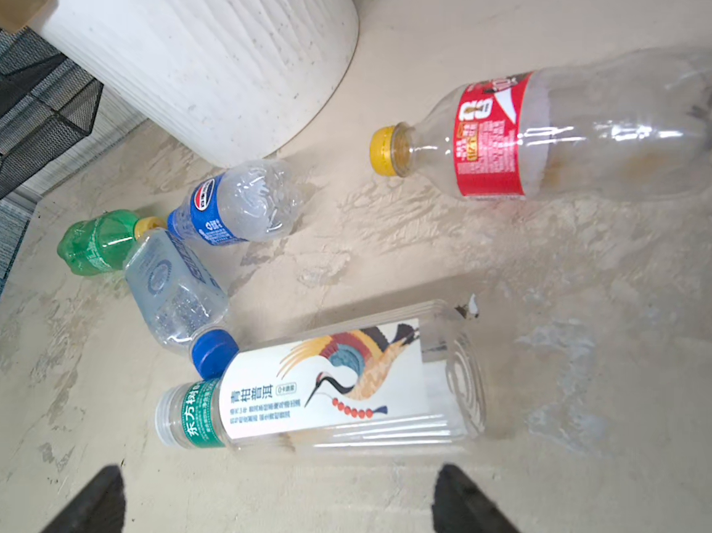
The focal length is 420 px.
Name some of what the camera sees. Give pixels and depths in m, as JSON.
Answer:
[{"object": "crane-label bottle", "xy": [334, 388], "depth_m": 0.192}]

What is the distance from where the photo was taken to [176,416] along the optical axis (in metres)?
0.25

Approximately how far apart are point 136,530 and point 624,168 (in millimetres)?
370

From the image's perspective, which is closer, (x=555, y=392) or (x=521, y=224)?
(x=555, y=392)

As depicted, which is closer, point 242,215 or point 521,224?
point 521,224

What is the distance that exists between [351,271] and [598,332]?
141 millimetres

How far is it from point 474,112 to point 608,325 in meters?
0.11

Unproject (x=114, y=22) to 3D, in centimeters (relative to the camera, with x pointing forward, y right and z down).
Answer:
(26.2, -16.8, -16.0)

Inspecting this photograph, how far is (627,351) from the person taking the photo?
0.690 ft

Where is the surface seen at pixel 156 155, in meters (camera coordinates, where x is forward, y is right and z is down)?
(0.528, -0.273, -0.143)

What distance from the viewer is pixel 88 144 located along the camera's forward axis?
630 mm

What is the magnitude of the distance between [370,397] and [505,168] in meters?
0.12

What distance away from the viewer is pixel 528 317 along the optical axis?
0.23 m

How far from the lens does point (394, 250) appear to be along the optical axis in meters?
0.29

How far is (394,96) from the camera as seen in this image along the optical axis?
347 mm

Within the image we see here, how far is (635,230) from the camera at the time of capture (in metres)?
0.23

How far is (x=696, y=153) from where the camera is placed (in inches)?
7.70

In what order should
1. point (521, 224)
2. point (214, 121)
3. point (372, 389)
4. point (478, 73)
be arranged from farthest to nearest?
1. point (214, 121)
2. point (478, 73)
3. point (521, 224)
4. point (372, 389)
